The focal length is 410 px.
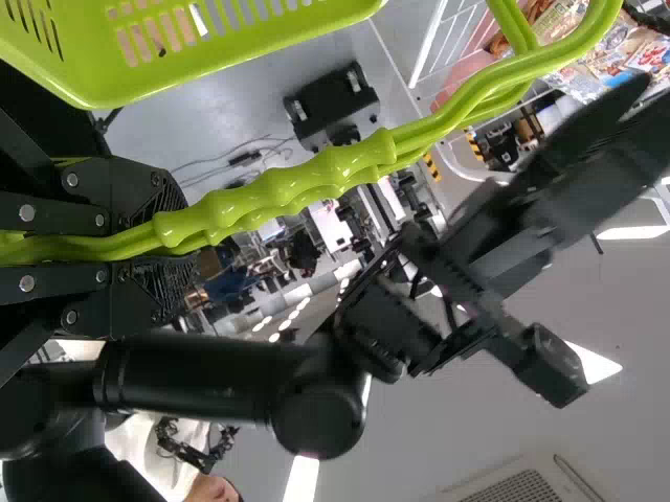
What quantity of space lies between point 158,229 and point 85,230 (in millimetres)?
26

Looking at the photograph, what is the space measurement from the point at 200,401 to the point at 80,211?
246mm

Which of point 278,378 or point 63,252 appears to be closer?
point 63,252

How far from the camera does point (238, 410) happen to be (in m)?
0.342

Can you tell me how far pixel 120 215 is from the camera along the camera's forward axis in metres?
0.167

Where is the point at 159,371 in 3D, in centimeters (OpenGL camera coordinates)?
(-15.1, -10.8, -35.5)

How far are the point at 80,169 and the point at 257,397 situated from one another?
0.801ft

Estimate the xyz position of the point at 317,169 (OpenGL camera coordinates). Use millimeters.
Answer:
(-6, 29, -153)

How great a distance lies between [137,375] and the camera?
355 millimetres

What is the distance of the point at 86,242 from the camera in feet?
0.501

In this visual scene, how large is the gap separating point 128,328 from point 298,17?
0.234 m

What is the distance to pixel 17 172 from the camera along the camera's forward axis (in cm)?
13.2

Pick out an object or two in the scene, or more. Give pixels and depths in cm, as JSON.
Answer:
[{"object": "basket handles", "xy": [335, 168], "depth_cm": 15.3}]

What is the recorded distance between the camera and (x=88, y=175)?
154 millimetres

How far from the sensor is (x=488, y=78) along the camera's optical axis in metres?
0.167

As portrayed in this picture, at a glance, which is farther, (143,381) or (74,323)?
(143,381)

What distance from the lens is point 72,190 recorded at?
14.7 centimetres

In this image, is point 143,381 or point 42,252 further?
point 143,381
